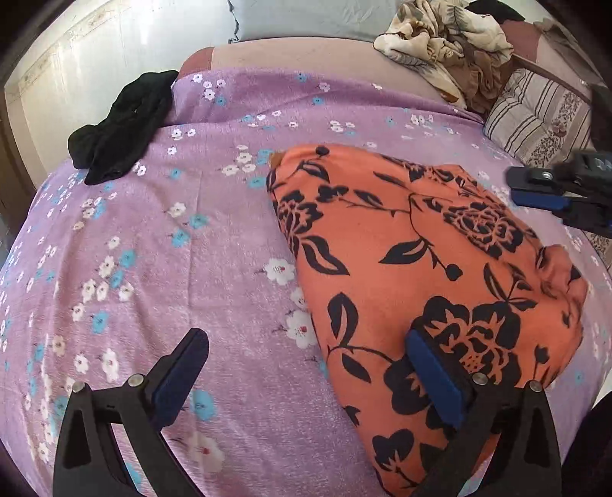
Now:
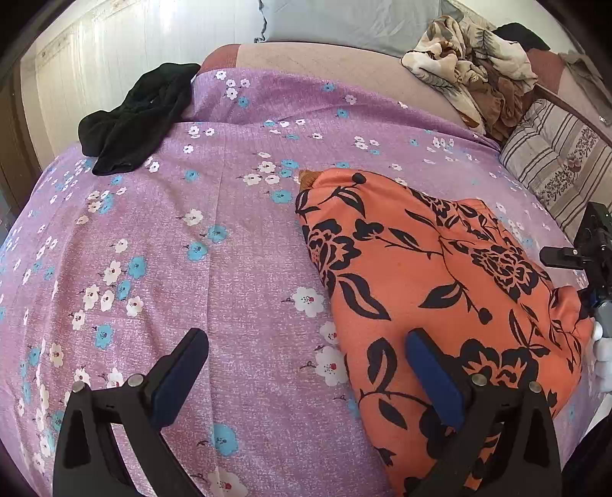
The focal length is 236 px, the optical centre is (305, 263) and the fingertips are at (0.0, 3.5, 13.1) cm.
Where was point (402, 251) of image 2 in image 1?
[363, 210]
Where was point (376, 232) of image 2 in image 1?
[340, 193]
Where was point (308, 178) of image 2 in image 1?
[276, 159]
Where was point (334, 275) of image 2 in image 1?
[298, 239]
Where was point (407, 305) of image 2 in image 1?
[366, 262]
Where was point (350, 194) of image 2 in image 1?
[314, 165]
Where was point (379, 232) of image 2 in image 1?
[343, 194]
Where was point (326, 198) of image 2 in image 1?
[292, 173]
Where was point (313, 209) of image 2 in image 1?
[281, 184]
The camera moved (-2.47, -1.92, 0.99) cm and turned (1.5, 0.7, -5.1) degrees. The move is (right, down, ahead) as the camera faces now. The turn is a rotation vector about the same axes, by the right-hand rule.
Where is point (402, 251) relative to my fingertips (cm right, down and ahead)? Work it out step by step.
Match in image 1: (363, 210)
Lens distortion: too large to triangulate
Estimated depth ≈ 14.0 cm
Right of the camera ≈ 6.1 cm
Down from the camera ≈ -0.8 cm
Offset = (right, down, depth) - fingertips = (6.1, -0.8, 14.0) - (0.0, 3.5, 13.1) = (6.1, -4.3, 0.9) cm
Would the fingertips close on that exact spot? no
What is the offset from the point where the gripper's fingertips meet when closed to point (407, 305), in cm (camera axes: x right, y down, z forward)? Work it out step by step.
Match in image 1: (366, 262)
Lens distortion: too large to triangulate
Estimated depth ≈ 11.4 cm
Right of the camera ≈ 5.4 cm
Down from the camera ≈ 2.2 cm
Offset = (right, down, depth) - fingertips = (5.4, 2.2, 11.4) - (0.0, 3.5, 13.1) = (5.4, -1.3, -1.7) cm
Would the fingertips close on that exact spot? no
